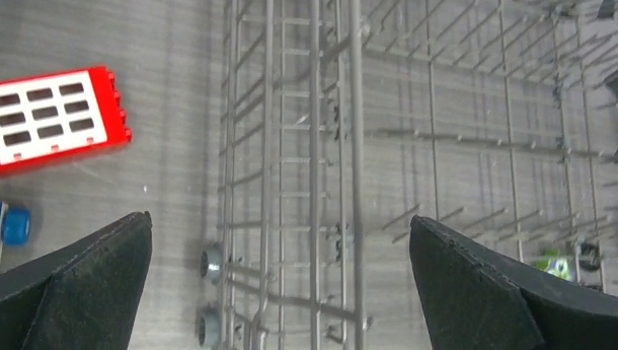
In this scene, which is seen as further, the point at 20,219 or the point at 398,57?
the point at 398,57

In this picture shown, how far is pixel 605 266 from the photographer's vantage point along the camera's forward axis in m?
0.588

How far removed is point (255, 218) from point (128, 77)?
0.166 m

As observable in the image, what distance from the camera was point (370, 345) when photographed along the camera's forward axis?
428mm

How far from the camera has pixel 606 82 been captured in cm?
59.1

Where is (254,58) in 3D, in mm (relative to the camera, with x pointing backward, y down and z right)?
(-422, -113, -53)

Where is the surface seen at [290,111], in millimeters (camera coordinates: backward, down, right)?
(-430, -63, -19)

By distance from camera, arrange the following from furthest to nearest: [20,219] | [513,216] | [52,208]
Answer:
[513,216]
[52,208]
[20,219]

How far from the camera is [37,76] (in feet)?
1.016

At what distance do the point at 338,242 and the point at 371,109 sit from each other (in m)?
0.147

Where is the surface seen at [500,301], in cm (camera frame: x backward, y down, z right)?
(-8.8, 2.5, 3.8)

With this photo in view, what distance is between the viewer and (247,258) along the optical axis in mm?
390

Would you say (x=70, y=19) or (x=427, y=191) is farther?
(x=427, y=191)

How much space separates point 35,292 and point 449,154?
0.478 meters

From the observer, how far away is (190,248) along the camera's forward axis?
14.58 inches

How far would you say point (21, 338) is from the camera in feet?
0.241

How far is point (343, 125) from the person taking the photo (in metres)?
0.448

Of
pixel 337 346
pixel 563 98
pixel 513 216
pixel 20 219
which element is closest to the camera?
pixel 20 219

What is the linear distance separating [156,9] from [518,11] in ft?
1.544

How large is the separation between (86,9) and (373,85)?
28.7cm

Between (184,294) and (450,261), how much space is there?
0.297m

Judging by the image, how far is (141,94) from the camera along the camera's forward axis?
0.372m

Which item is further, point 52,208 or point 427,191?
point 427,191
